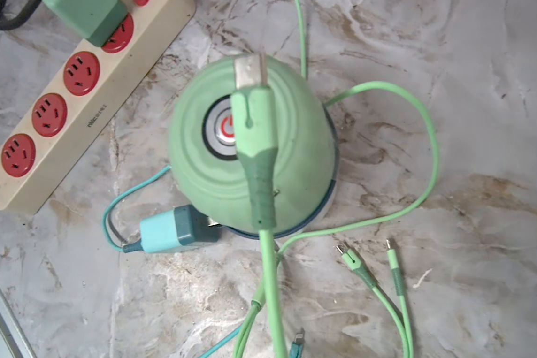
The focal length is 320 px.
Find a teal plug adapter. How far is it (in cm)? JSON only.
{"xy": [164, 235], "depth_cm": 22.8}
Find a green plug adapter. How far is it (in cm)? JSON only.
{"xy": [79, 0], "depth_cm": 23.0}
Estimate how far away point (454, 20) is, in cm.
23.3
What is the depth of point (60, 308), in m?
0.292
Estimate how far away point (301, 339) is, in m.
0.240
